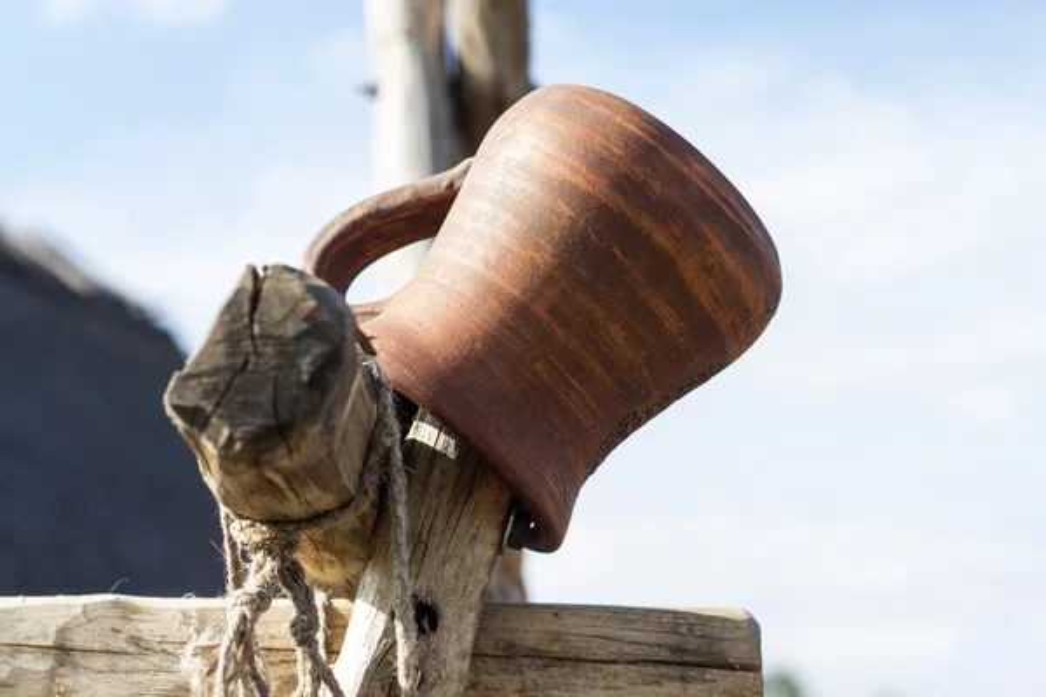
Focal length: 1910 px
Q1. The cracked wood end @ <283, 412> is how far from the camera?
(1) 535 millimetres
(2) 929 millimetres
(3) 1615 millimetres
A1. (1)

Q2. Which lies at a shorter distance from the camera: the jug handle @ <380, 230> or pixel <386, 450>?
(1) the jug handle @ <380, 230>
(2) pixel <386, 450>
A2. (2)

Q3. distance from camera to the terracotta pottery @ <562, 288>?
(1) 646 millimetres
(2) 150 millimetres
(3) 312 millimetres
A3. (1)

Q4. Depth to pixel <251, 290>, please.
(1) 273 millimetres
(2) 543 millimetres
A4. (2)

